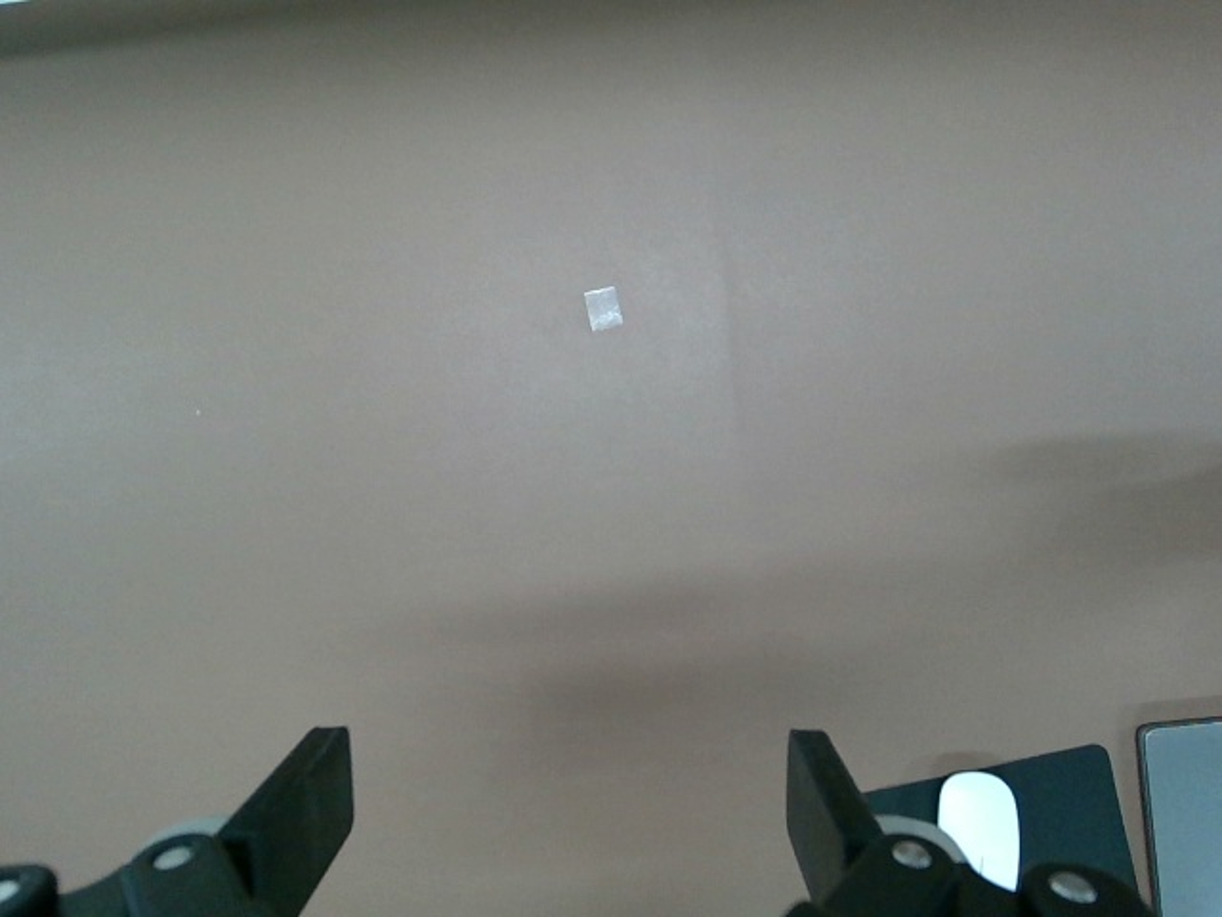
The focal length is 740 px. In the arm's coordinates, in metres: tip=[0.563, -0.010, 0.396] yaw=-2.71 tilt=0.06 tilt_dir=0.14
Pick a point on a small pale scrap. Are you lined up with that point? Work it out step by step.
Small pale scrap: pixel (600, 300)
Going straight down, the gripper lands at: (632, 510)
Gap right in the picture ≈ -0.021 m
Gap up in the picture ≈ 0.160 m
Picture right, in the arm's axes = (cos(yaw), sin(yaw)) = (cos(-2.71), sin(-2.71)) = (-0.908, -0.418)
Picture up, in the arm's axes = (-sin(yaw), cos(yaw)) = (0.418, -0.908)
Move = gap right × picture right + gap up × picture up = -0.021 × (-0.908, -0.418) + 0.160 × (0.418, -0.908) = (0.086, -0.137) m
Goal = tip + move = (0.563, -0.010) + (0.086, -0.137) = (0.649, -0.147) m
Distance to move = √(0.086² + (-0.137)²) = 0.162 m
Lined up (within 0.02 m)? 0.162 ≥ 0.02, so no
